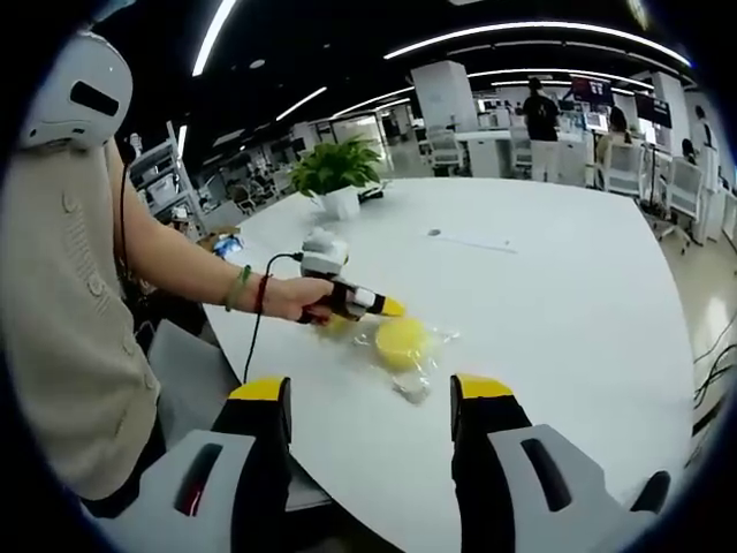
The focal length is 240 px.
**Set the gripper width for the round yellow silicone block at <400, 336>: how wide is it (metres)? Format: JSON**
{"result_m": 0.071}

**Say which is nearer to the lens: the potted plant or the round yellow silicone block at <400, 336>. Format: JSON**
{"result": "round yellow silicone block"}

